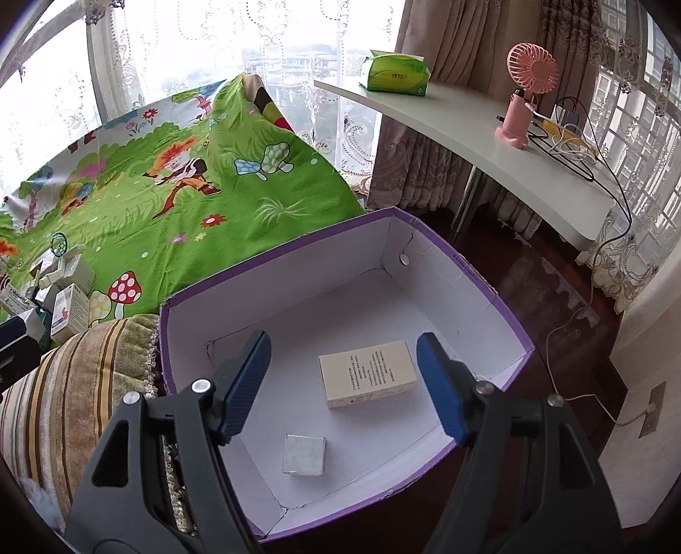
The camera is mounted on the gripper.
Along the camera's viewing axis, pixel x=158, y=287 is 23.5 centimetres out.
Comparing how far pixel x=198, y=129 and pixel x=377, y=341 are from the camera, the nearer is pixel x=377, y=341.
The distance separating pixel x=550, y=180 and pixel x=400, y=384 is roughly 31.9 centimetres.
